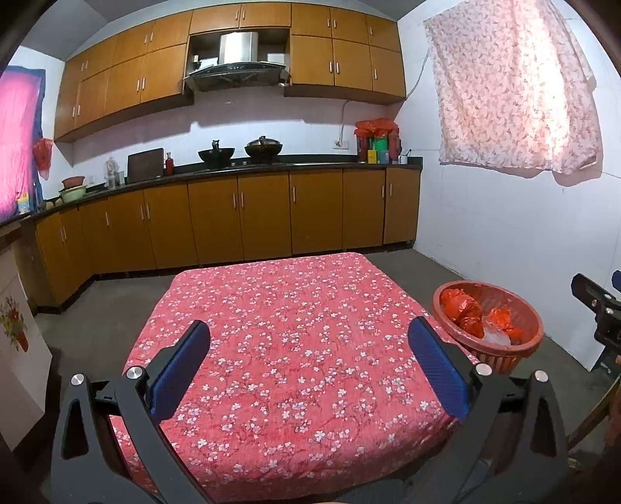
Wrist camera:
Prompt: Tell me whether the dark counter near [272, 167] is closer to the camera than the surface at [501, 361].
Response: No

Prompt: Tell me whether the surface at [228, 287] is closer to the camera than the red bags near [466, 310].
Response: No

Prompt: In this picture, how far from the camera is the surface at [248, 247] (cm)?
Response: Approximately 181.3 centimetres

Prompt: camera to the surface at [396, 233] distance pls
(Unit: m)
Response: Approximately 2.058 metres

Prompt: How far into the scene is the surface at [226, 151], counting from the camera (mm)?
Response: Approximately 1707 millimetres

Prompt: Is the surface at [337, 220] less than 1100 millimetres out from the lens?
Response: No

